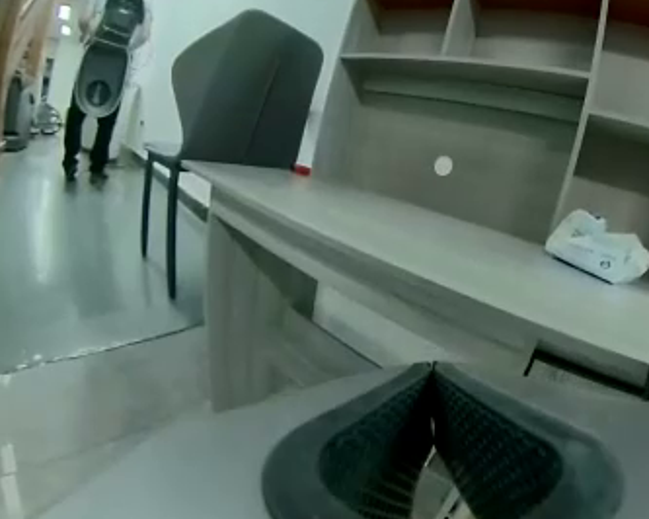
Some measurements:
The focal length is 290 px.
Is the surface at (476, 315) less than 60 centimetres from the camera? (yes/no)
Yes.
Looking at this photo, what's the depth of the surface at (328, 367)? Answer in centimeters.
75.9 centimetres.
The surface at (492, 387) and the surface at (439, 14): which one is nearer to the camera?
The surface at (492, 387).
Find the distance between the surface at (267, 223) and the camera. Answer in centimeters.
47.3 centimetres.
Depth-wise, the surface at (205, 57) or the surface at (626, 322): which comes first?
The surface at (626, 322).
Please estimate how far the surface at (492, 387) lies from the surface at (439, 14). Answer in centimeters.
86.3 centimetres.
